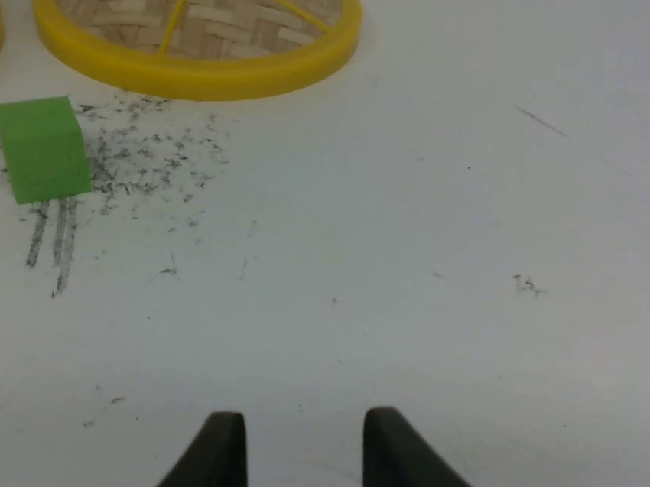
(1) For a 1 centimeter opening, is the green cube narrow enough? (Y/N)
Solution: N
